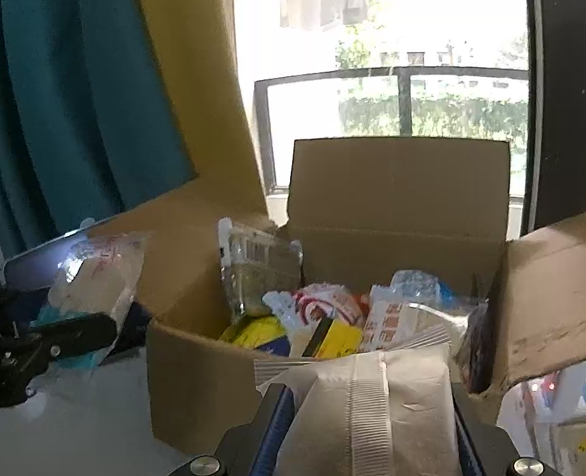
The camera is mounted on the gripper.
Figure out whether the point at x=379, y=53 or the point at x=129, y=92 is nearer the camera. the point at x=129, y=92
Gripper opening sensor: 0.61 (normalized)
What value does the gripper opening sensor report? 0.61 (normalized)
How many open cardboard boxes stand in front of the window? One
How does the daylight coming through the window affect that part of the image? It looks overexposed
Depth estimate for the point at x=357, y=96, please. approx. 177.6 centimeters
Which of the two, the point at x=458, y=250 or the point at x=512, y=393, is further from the camera? the point at x=458, y=250
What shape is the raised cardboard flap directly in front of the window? Rectangular
Okay, the white wrapped pastry packet at x=370, y=445 versus the point at x=258, y=138: which one's closer to the camera? the white wrapped pastry packet at x=370, y=445
